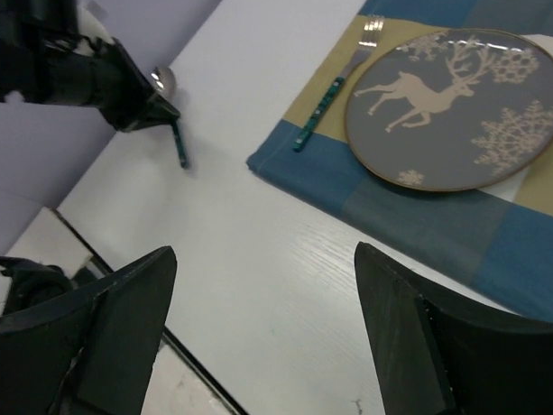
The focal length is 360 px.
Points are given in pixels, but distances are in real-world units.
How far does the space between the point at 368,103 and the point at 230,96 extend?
0.226 metres

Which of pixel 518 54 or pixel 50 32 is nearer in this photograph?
pixel 50 32

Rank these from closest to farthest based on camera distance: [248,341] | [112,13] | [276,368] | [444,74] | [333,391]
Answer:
[333,391] → [276,368] → [248,341] → [444,74] → [112,13]

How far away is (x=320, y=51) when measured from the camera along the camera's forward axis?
511 mm

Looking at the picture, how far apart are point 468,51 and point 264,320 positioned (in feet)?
1.249

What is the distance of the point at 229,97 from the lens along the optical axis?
0.550m

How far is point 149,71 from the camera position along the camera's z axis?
26.32 inches

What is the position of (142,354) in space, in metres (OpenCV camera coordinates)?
(-0.043, 0.047, 0.114)

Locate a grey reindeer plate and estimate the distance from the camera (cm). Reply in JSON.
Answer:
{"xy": [456, 106], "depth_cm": 38.6}

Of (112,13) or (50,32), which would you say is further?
(112,13)

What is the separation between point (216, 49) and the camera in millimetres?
622

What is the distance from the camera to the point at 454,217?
0.337 meters

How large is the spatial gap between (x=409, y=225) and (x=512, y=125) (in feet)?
0.474

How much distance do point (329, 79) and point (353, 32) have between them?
0.280ft

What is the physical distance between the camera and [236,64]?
578mm

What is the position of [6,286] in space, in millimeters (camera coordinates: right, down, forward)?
(-255, 75, 333)

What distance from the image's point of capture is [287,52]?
540 millimetres

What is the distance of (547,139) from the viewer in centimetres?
32.5
